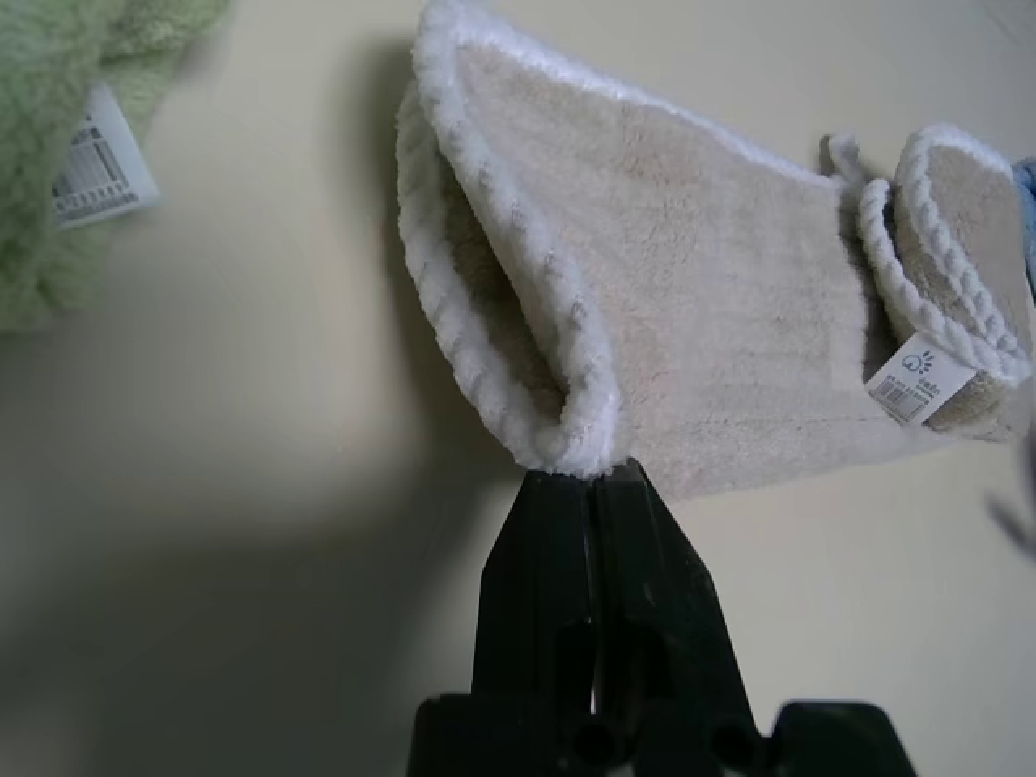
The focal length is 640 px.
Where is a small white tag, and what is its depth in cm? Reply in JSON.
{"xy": [918, 381], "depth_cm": 25.7}
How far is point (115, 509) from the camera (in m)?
0.105
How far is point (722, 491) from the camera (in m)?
0.190
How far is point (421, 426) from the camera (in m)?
0.144
